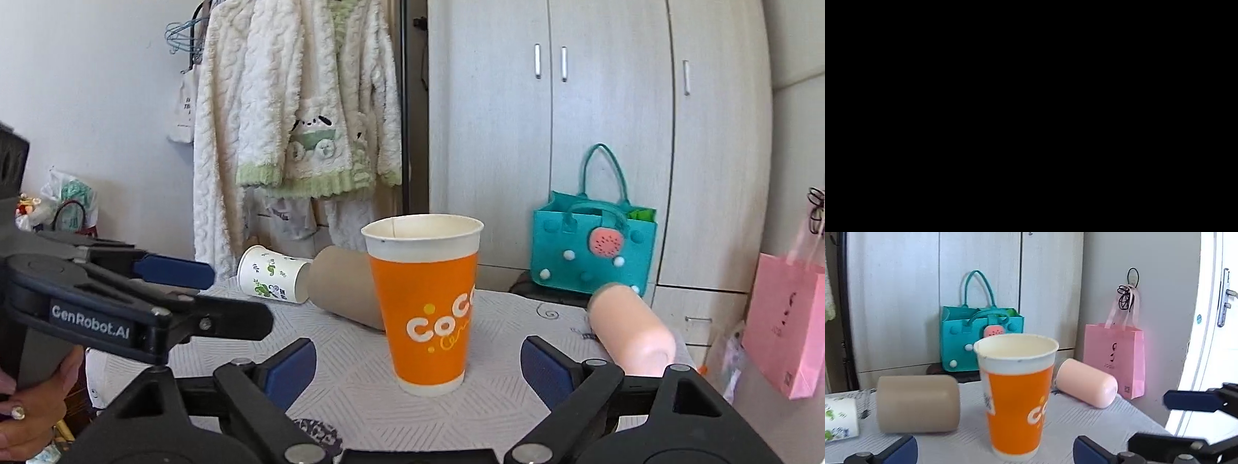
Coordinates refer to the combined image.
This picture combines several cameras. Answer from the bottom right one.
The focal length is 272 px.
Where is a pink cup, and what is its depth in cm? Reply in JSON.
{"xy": [1086, 383], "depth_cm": 43.1}
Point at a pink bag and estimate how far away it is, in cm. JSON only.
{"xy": [1115, 358], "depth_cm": 99.1}
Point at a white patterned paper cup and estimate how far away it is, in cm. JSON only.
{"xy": [826, 419], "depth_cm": 28.2}
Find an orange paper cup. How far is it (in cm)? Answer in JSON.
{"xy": [1017, 402], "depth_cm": 26.6}
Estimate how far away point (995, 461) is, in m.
0.304
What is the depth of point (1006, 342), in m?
0.293
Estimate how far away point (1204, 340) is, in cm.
72.3
